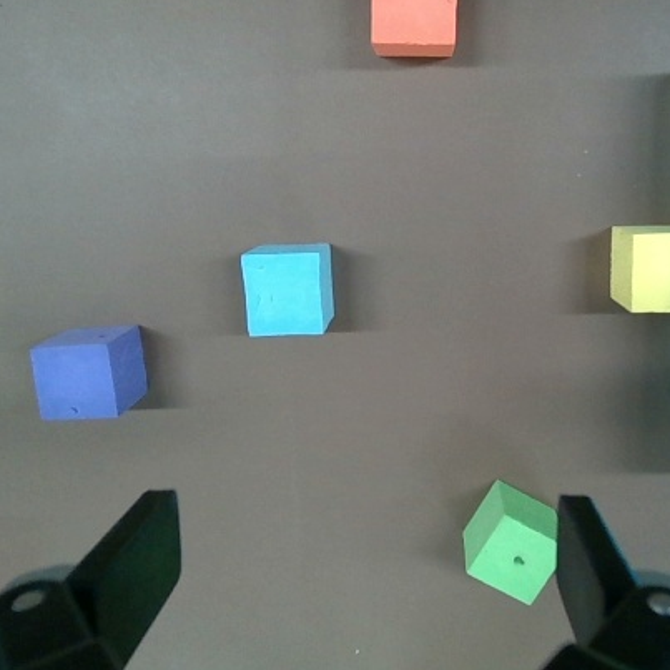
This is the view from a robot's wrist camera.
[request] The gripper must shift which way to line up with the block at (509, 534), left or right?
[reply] right
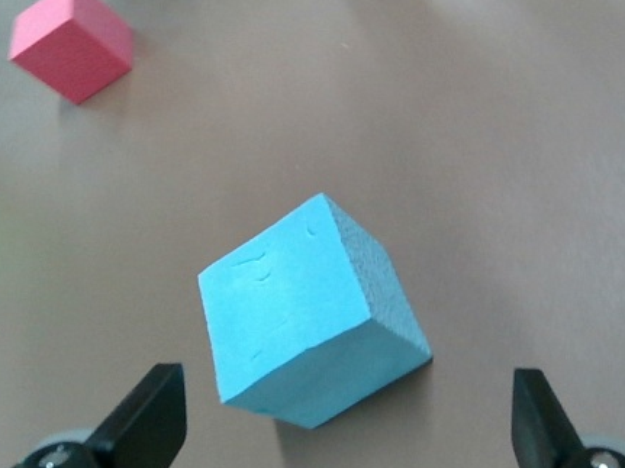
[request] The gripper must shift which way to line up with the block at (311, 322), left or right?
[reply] left
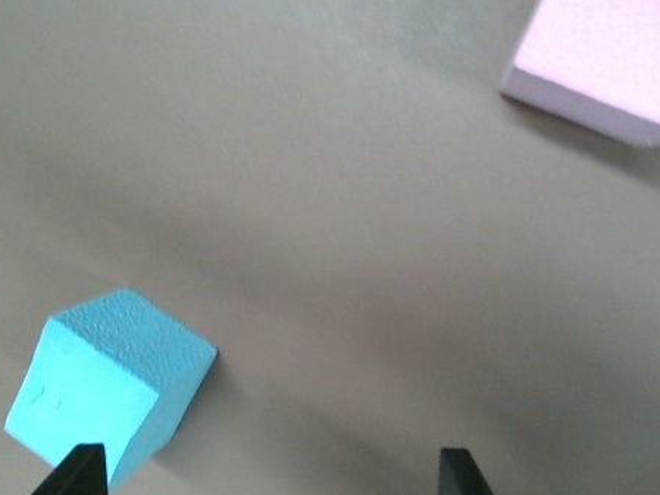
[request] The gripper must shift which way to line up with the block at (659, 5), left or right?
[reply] right
